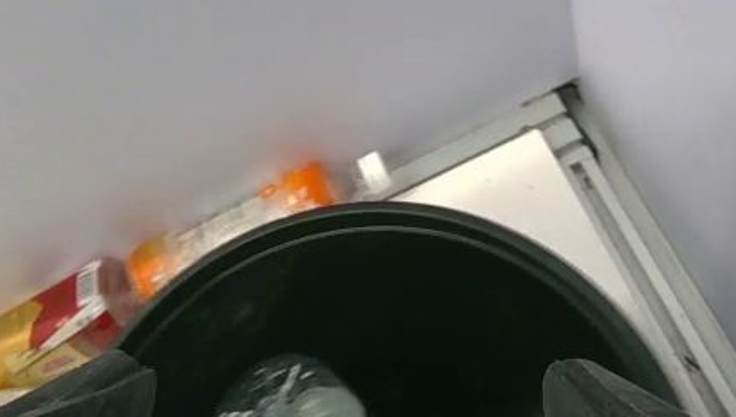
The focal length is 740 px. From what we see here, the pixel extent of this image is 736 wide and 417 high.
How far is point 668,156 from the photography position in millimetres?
490

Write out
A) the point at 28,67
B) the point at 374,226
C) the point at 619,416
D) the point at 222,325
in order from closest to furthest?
the point at 619,416 < the point at 374,226 < the point at 222,325 < the point at 28,67

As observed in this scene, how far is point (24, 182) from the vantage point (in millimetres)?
516

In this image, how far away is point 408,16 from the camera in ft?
1.684

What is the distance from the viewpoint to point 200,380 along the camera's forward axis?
31.8 centimetres

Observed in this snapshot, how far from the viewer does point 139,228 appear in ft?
1.942

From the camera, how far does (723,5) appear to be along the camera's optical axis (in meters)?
0.356

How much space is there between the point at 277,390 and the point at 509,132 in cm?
35.9

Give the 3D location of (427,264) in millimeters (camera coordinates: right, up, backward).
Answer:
(23, -22, -286)

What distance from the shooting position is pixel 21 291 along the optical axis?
1.991ft

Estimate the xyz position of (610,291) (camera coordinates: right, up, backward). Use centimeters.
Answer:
(16.8, -5.8, -51.0)

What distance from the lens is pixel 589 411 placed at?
12.0 cm

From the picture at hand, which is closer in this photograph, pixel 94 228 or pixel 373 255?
pixel 373 255

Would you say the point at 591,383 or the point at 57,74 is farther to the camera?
the point at 57,74

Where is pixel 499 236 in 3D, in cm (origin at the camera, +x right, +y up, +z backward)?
(4.5, -1.0, -25.6)

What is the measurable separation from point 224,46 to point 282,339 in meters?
0.228

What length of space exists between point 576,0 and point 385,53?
14.1 cm

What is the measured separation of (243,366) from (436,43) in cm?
30.2

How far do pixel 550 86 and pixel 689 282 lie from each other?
0.641ft

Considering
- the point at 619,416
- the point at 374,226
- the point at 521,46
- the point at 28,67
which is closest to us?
the point at 619,416

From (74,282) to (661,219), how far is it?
0.459 metres

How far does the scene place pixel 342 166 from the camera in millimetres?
597

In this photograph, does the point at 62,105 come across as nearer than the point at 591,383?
No
